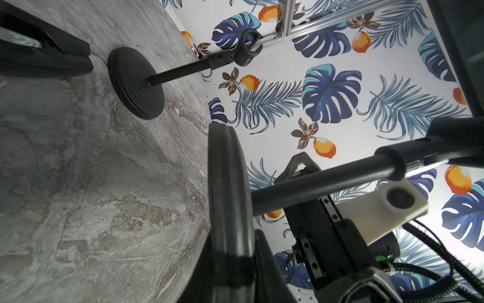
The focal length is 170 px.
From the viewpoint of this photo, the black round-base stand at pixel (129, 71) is 259 millimetres away.
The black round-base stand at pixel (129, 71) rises 20 millimetres from the tabletop.
